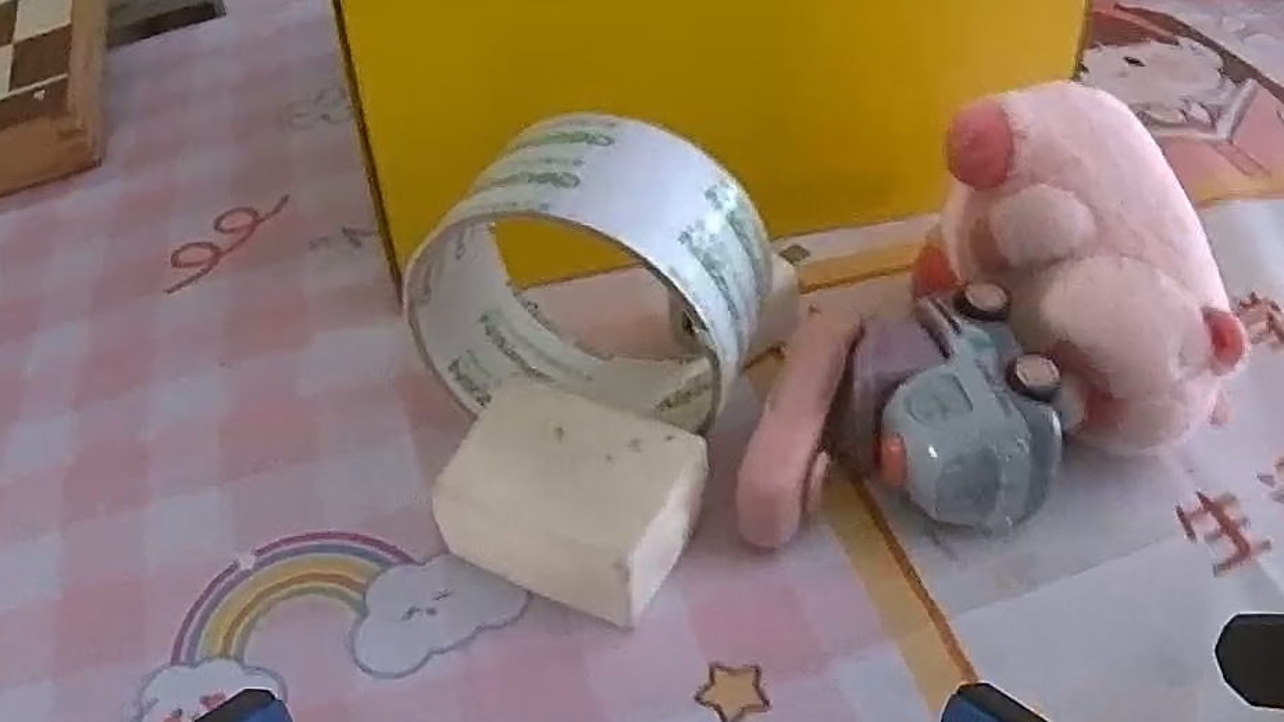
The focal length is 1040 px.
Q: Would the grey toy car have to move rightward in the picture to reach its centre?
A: no
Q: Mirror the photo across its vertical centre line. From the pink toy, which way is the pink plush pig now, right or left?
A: left
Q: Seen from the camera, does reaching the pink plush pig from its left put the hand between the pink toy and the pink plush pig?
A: yes
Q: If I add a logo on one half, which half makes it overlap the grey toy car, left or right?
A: right
